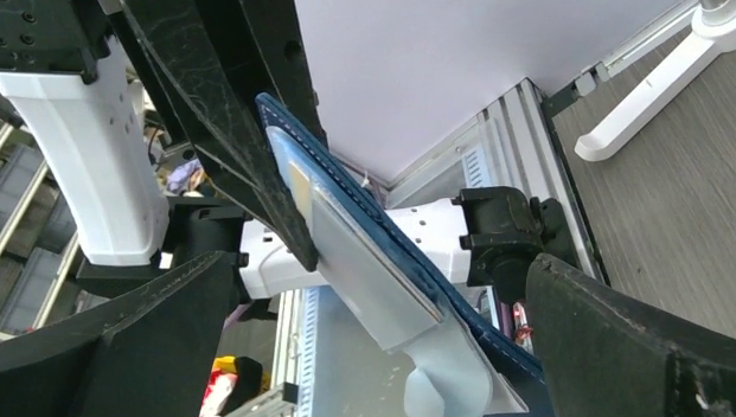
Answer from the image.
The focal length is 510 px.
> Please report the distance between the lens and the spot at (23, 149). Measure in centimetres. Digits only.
369.2
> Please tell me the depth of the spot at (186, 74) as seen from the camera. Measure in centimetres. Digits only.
18.6
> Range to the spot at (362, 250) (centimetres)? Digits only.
15.6
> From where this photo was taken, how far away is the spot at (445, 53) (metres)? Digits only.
0.672
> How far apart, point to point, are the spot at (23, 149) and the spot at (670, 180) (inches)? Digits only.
167.0
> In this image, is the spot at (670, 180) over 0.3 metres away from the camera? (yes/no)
Yes
